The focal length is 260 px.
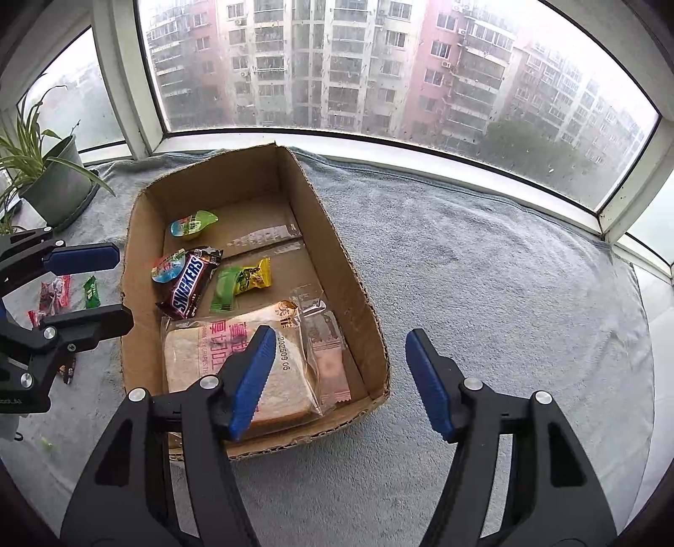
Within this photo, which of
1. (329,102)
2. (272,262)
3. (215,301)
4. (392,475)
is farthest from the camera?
(329,102)

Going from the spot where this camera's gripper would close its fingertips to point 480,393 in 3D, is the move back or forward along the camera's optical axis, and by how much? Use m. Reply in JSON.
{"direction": "back", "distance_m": 0.063}

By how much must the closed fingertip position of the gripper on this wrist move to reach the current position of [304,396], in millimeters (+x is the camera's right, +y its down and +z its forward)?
(-21, 40, 8)

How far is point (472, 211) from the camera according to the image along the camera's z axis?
297 millimetres

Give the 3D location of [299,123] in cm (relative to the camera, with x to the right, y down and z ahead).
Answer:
(-5.6, -20.2, 32.3)

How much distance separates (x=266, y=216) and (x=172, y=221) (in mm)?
118

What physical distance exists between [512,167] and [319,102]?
0.300m

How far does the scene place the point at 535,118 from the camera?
234mm

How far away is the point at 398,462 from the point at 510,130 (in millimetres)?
406

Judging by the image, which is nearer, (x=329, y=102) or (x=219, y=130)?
(x=329, y=102)

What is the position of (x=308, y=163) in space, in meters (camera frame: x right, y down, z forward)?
(-0.040, -0.133, 0.317)

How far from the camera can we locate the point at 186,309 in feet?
0.631

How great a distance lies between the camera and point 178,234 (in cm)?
21.9

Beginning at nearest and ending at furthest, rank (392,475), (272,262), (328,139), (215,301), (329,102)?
(392,475), (215,301), (272,262), (329,102), (328,139)

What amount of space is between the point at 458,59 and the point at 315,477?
1.426 ft

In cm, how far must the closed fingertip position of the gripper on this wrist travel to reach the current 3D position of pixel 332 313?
8.2

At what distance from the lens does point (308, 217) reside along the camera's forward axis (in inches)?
8.88

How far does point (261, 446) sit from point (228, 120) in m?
0.403

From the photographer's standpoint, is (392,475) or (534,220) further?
(534,220)

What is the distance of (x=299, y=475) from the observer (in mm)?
144

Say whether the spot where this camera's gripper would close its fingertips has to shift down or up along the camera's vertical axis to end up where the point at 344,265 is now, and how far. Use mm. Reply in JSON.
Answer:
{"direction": "up", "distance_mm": 37}

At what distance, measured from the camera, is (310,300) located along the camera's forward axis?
8.64 inches

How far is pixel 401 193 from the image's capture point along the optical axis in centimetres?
30.6

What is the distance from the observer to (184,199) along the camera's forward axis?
9.61 inches

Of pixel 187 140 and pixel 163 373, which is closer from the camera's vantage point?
pixel 163 373

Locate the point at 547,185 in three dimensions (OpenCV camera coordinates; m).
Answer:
(0.350, -0.135, 0.314)

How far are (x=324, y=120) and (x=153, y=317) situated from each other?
0.314 meters
